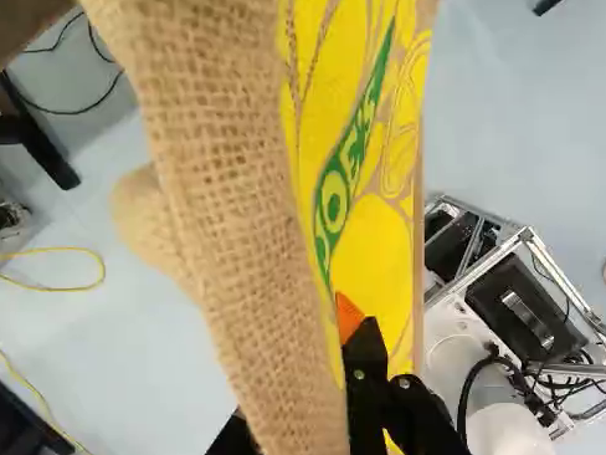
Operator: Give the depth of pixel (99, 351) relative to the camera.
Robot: It's about 133cm away.
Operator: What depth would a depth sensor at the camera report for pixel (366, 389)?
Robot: 11cm, roughly.
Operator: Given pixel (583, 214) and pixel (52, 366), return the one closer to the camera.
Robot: Looks like pixel (583, 214).
